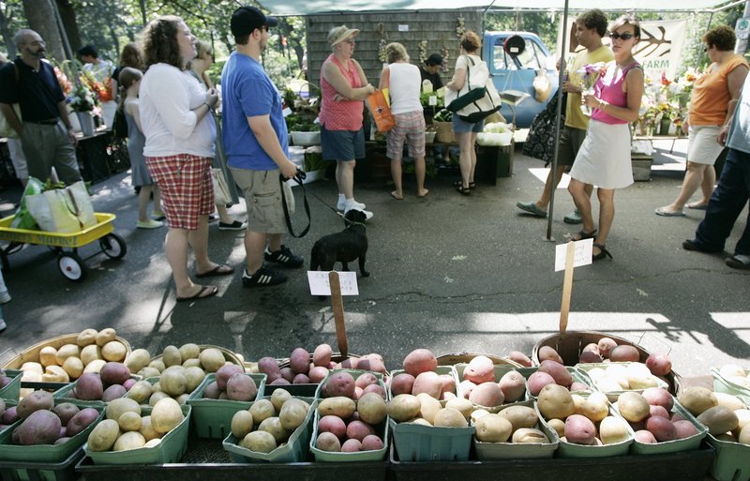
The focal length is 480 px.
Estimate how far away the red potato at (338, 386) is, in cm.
189.0
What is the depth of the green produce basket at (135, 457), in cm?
160.5
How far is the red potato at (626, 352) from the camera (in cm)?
222.5
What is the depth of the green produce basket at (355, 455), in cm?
158.8
